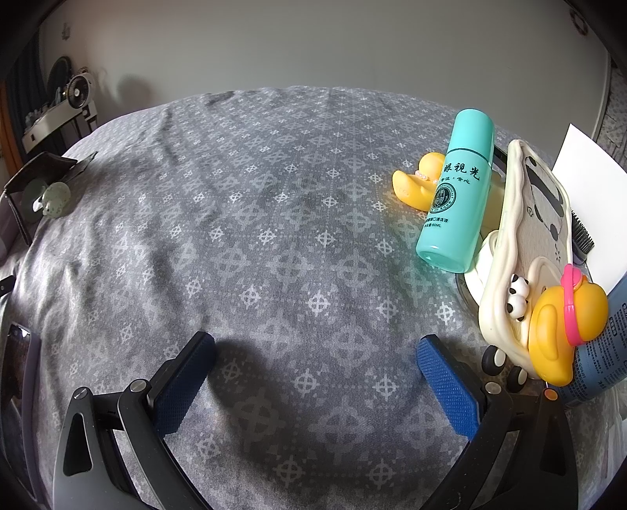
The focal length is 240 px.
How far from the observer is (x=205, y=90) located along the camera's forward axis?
881mm

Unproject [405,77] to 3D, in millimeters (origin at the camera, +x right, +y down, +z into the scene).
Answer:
(373, -788, 697)

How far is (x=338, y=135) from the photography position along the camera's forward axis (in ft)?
0.775

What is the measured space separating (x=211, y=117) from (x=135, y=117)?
273mm

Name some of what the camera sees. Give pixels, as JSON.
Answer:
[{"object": "teal bottle", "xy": [456, 192]}, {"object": "white sheet", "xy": [588, 188]}, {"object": "blue printed container", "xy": [599, 353]}, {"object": "black comb", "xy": [581, 235]}, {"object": "dark phone", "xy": [15, 365]}, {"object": "cream panda phone case", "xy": [525, 251]}]

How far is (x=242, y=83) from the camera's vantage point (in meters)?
0.850

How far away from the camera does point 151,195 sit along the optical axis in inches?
7.32

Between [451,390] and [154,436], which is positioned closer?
[154,436]

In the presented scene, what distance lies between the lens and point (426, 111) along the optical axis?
1.011 feet

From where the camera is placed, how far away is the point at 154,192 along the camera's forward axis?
19.0 cm

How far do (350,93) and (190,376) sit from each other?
436 millimetres

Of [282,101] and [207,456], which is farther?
[282,101]

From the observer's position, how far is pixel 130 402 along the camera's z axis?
0.052 meters

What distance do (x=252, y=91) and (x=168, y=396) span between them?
0.468m

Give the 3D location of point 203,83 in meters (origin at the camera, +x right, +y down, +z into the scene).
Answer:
(-0.552, -0.940, 0.847)

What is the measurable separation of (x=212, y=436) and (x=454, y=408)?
0.359ft

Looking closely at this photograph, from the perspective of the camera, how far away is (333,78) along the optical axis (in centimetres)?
78.5

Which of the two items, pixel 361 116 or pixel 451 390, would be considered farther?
pixel 361 116
